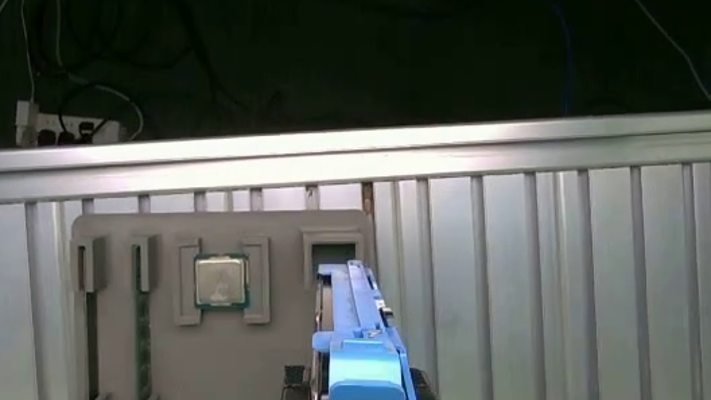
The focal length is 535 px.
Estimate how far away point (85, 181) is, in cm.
37.8
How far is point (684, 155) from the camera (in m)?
0.393
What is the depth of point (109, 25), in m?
1.201
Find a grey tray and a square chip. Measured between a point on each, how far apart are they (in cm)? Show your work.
Grey tray: pixel (163, 353), depth ~ 37.1 cm
Square chip: pixel (218, 282), depth ~ 36.2 cm
Difference in the image plane ~ 6.6 cm
Depth difference = 37.1 - 36.2 = 0.9 cm
Distance = sqrt(difference in the image plane**2 + depth difference**2) = sqrt(6.6**2 + 0.9**2) = 6.7 cm
